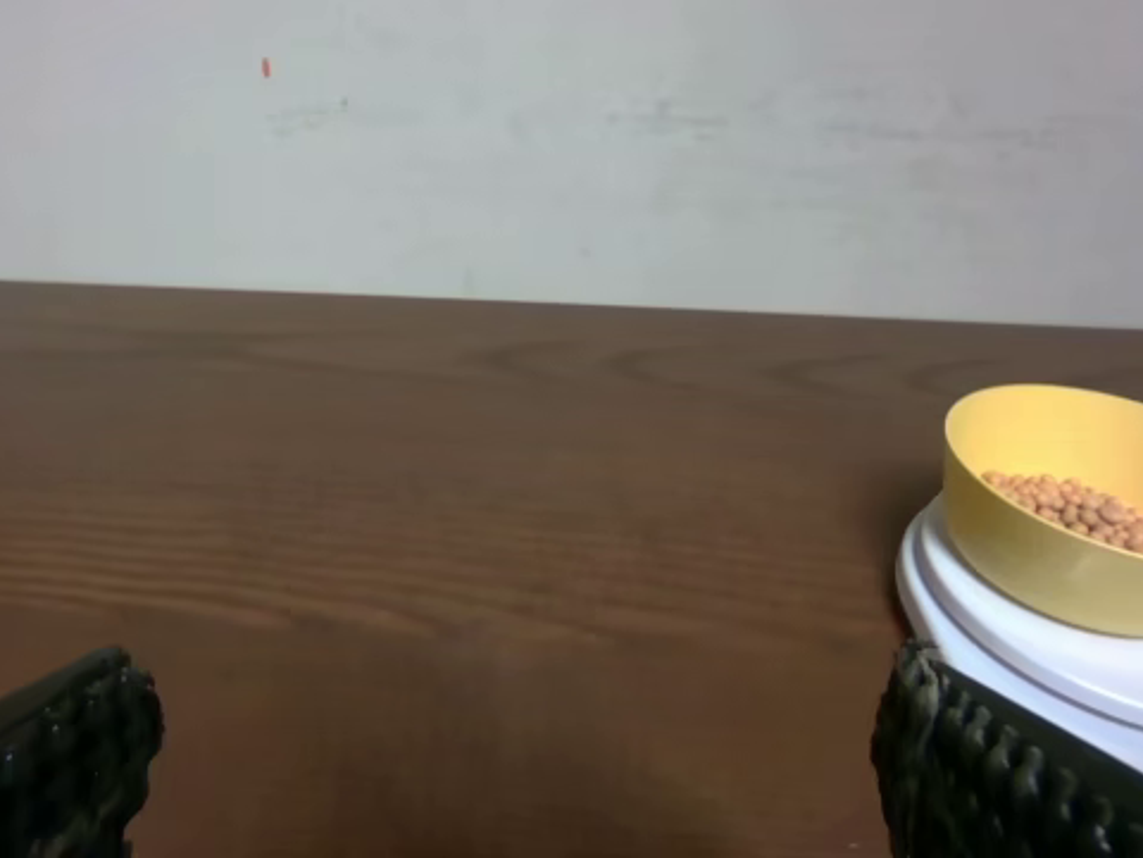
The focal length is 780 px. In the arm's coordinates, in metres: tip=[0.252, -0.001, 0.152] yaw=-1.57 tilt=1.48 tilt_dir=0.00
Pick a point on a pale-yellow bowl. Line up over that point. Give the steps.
Pale-yellow bowl: at (1103, 439)
Spot straight below the gripper: below the image
Error right in the image ≈ 0.255 m
Error up in the image ≈ 0.221 m
Image right, in the arm's axes = (cos(yaw), sin(yaw)) = (cos(-1.57), sin(-1.57)) = (0.001, -1.000)
Image up, in the arm's axes = (-sin(yaw), cos(yaw)) = (1.000, 0.001)
Move = error right * image right + error up * image up = 0.255 * (0.001, -1.000) + 0.221 * (1.000, 0.001) = (0.221, -0.255) m
New position = tip + move = (0.252, -0.001) + (0.221, -0.255) = (0.473, -0.256) m
Length of the move = sqrt(0.221^2 + (-0.255)^2) = 0.337 m
Lined up to begin with (within 0.02 m)? 0.337 >= 0.02, so no
